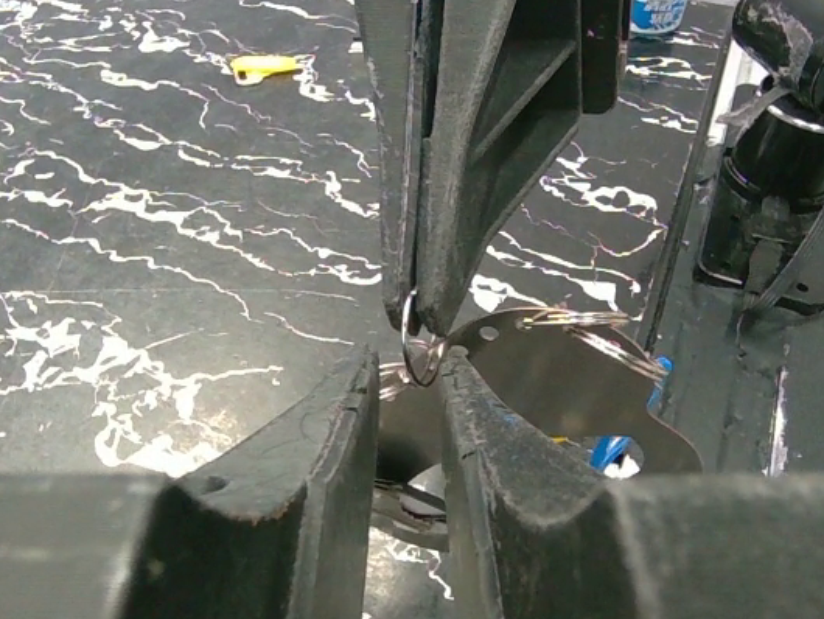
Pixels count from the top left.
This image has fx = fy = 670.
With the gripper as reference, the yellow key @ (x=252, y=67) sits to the left.
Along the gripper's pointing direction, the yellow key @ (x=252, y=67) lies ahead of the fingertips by 14.4 in.
